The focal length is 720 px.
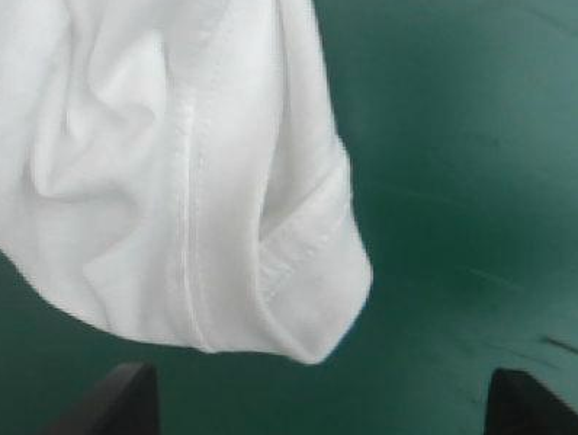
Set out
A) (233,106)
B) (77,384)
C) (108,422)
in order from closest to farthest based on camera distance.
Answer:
(108,422) → (233,106) → (77,384)

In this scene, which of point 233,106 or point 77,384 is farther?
point 77,384

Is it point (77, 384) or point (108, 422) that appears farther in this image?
point (77, 384)

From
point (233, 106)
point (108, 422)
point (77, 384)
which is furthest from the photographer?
point (77, 384)

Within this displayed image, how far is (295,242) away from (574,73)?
0.064 metres

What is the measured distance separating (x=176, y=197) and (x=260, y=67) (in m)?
0.030

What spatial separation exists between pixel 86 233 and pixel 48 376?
0.050 m

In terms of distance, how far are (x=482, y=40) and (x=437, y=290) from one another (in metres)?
0.052

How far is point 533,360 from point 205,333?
0.071m

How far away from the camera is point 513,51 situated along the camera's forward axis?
0.140 metres

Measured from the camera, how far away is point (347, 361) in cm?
16.1

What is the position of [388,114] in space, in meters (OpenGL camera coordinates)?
(0.020, 0.021, -0.146)

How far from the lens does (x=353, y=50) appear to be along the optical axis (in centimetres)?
14.5

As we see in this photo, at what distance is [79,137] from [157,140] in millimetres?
14

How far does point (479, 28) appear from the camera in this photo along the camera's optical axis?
0.459 feet

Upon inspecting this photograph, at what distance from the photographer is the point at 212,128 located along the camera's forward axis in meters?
0.136

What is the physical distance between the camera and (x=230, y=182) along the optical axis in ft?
0.455

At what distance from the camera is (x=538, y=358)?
0.153 metres

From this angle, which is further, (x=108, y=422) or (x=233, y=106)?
(x=233, y=106)

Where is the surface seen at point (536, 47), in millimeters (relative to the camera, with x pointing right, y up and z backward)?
(48, 33, -139)

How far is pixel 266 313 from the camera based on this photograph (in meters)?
0.143

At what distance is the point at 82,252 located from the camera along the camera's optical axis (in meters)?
0.145

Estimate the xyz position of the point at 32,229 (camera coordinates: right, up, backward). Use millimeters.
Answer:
(-50, -2, -142)
